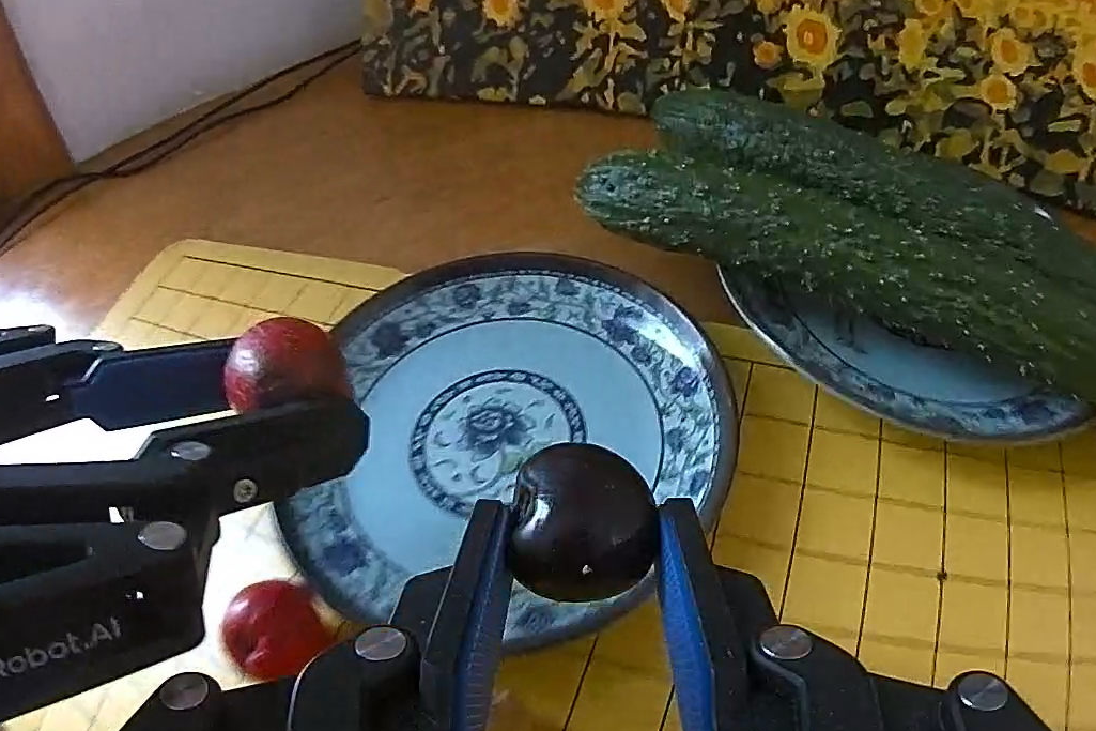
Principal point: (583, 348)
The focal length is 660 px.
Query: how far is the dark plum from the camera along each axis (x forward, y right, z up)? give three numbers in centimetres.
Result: (10.7, -0.1, -2.9)
